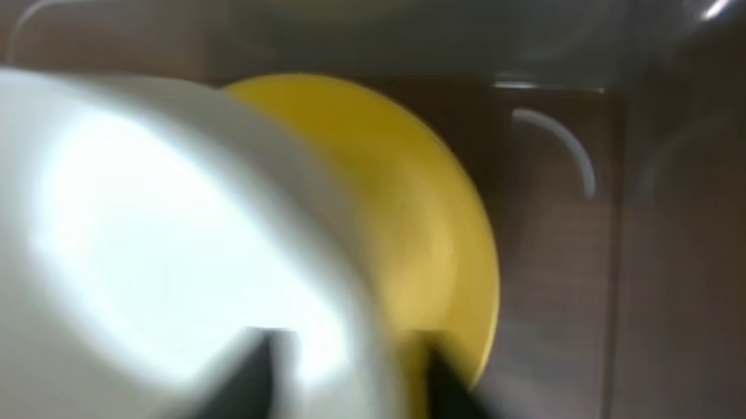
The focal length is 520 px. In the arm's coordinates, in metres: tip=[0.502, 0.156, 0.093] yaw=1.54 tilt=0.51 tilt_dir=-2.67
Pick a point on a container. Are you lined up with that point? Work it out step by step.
Container: at (645, 23)
Spot straight below the gripper: (416, 279)
Offset right in the picture ≈ 0.077 m
Offset up in the picture ≈ 0.090 m
Picture right, in the arm's axes = (cos(yaw), sin(yaw)) = (cos(1.54), sin(1.54)) = (0.031, 1.000)
Picture up, in the arm's axes = (-sin(yaw), cos(yaw)) = (-1.000, 0.031)
Move = offset right × picture right + offset up × picture up = 0.077 × (0.031, 1.000) + 0.090 × (-1.000, 0.031) = (-0.088, 0.080) m
Goal = tip + move = (0.502, 0.156) + (-0.088, 0.080) = (0.414, 0.236) m
Length of the move = √((-0.088)² + 0.080²) = 0.119 m
Lined up (within 0.02 m)? 0.119 ≥ 0.02, so no
